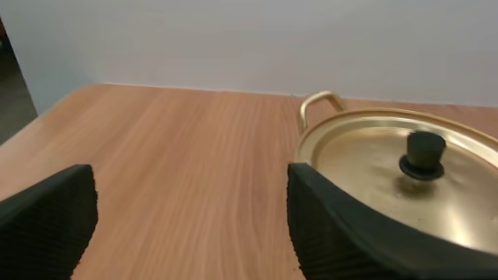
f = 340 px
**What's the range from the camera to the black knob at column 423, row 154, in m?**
0.218 m.

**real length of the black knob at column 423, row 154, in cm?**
3.2 cm.

